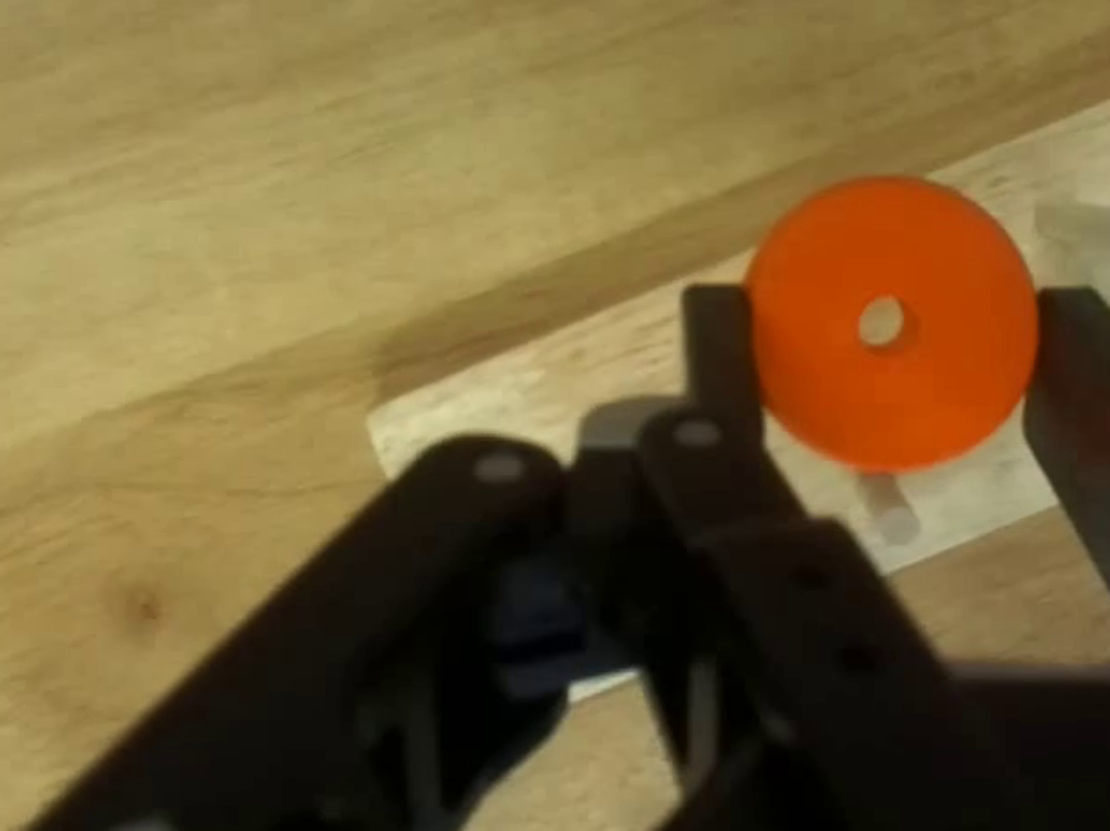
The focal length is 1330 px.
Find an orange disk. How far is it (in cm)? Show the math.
Pixel: (888, 392)
Edge pixels: (874, 177), (915, 469)
Size in the image = sqrt((915 - 874)**2 + (469 - 177)**2) = 295 px
True size ~ 3.6 cm
Depth = focal length * true size / size in the image = 1330 * 3.6 / 295 = 16.2 cm
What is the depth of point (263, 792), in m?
0.083
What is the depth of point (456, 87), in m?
0.208
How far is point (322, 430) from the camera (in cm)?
21.1
